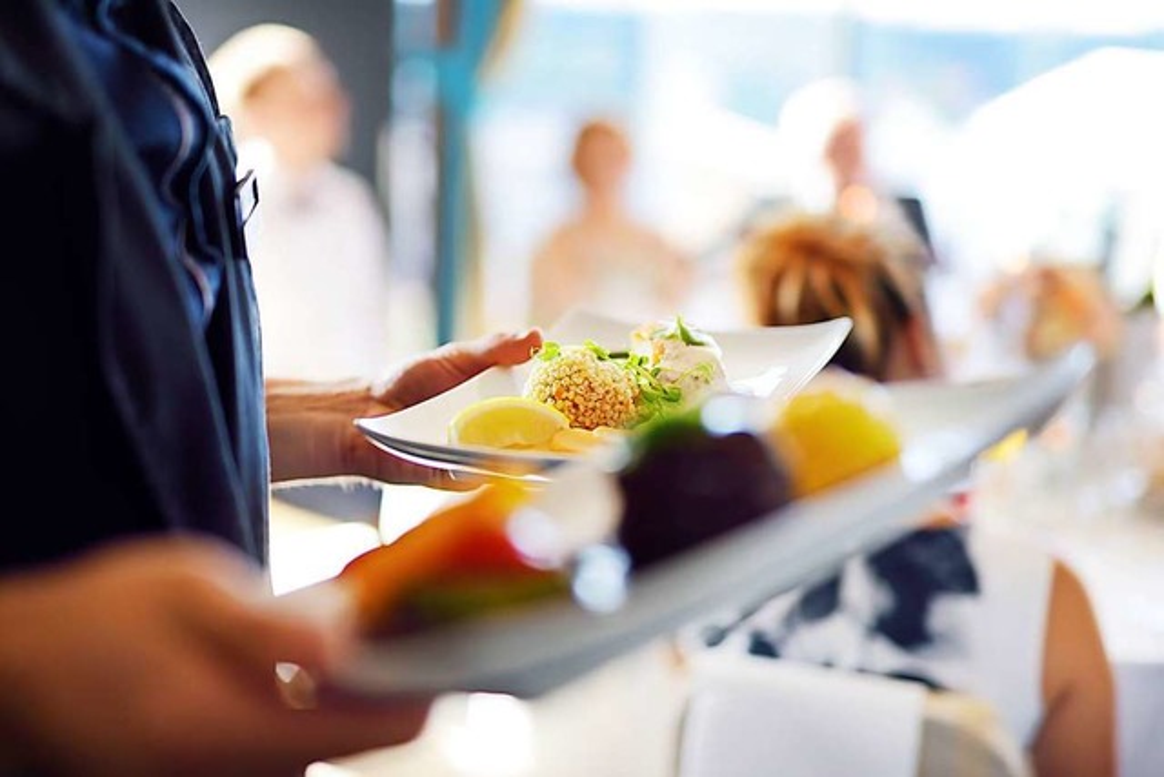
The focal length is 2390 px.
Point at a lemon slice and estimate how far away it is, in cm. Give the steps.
Position in the image: (508, 424)
Edges: (450, 426), (568, 421)
Span in pixels = √((568 - 450)² + (426 - 421)²) = 118 px
True span ≈ 6.1 cm
Distance = focal length × true span / span in pixels = 2390 × 6.1 / 118 = 123.6 cm
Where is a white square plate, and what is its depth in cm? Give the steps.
Position in the image: (739, 357)
Edges: (371, 441), (848, 332)
Span in pixels = √((848 - 371)² + (441 - 332)²) = 489 px
True span ≈ 27.4 cm
Distance = focal length × true span / span in pixels = 2390 × 27.4 / 489 = 133.9 cm
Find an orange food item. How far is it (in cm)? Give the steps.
Position in the image: (439, 552)
Edges: (355, 597), (528, 497)
Span in pixels = √((528 - 355)² + (597 - 497)²) = 200 px
True span ≈ 6.6 cm
Distance = focal length × true span / span in pixels = 2390 × 6.6 / 200 = 78.9 cm
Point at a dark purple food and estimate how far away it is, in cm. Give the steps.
Position in the image: (695, 486)
Edges: (622, 515), (775, 454)
Span in pixels = √((775 - 622)² + (515 - 454)²) = 165 px
True span ≈ 5.8 cm
Distance = focal length × true span / span in pixels = 2390 × 5.8 / 165 = 84.0 cm
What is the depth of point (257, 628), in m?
0.72
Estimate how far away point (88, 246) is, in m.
0.82
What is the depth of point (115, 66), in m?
0.90
